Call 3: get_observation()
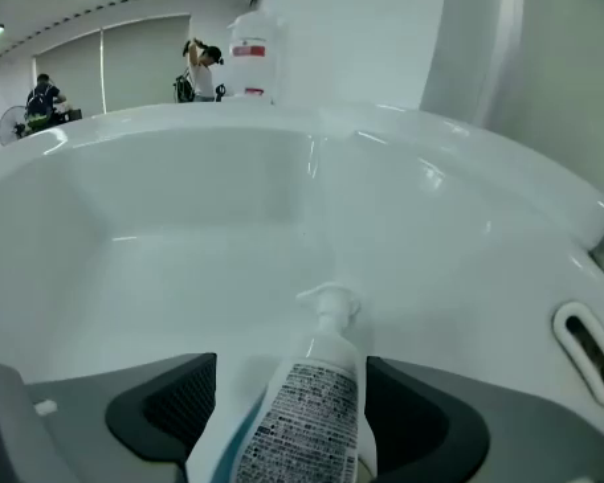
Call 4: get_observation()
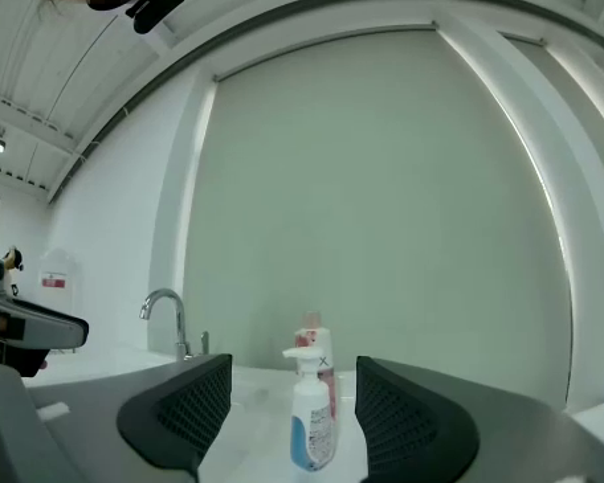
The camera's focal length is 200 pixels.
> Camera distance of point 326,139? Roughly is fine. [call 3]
Somewhere near 8 inches.
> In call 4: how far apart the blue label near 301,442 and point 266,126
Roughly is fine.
Roughly 43 inches in a straight line.
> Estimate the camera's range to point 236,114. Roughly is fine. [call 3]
That's 11 inches.
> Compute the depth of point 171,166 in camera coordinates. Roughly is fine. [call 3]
Approximately 7 inches.
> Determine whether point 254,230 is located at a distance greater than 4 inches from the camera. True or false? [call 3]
true
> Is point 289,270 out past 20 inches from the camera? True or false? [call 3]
false
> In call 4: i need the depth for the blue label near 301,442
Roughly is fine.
Estimated at 7 inches.
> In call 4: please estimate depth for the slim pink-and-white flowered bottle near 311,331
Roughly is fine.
13 inches, roughly.
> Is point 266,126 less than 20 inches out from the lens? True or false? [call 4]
false
